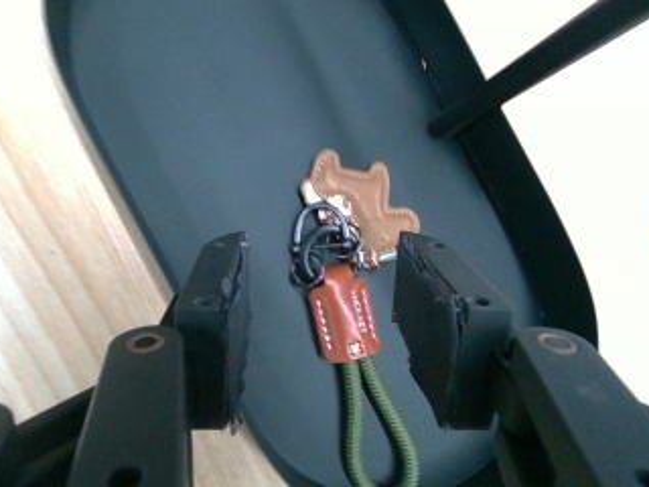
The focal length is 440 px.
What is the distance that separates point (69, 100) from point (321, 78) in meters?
0.110

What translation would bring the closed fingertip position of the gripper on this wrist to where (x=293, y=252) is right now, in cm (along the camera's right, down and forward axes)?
(-1.3, -0.2, 8.0)

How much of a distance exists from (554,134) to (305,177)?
0.442 feet

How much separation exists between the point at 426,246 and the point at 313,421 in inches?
4.91

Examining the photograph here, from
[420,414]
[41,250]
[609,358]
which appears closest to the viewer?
[41,250]

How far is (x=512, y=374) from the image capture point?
70mm

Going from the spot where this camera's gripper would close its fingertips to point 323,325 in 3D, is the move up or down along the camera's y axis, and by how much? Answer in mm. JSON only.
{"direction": "down", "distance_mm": 29}

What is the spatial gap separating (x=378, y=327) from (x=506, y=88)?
0.109 metres

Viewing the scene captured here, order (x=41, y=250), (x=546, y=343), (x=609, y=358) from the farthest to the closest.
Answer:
(x=609, y=358), (x=41, y=250), (x=546, y=343)

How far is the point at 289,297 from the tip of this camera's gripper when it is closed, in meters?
0.082

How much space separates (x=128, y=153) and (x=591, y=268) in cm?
23.0

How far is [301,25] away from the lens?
20.4 centimetres

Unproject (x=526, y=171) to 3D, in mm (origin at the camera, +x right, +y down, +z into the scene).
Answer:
(86, -31, 196)

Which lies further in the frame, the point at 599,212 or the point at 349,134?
the point at 599,212

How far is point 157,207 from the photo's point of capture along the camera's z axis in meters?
0.180

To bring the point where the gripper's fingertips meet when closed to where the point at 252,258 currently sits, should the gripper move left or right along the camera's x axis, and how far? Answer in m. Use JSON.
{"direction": "left", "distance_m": 0.030}

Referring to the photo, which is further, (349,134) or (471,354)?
(349,134)

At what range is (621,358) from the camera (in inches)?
9.25

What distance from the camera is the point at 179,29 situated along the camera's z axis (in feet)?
0.618

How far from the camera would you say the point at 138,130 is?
0.180 metres

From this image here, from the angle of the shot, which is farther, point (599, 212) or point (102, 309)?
point (599, 212)

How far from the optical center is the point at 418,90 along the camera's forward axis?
8.51 inches

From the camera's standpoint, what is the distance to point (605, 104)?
0.247 m

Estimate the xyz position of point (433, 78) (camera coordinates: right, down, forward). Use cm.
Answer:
(5.1, -7.9, 21.4)

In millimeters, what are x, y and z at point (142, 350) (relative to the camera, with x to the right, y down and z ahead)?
(-28, 16, 65)

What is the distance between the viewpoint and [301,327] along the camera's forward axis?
19.2 centimetres

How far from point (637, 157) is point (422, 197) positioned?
128 millimetres
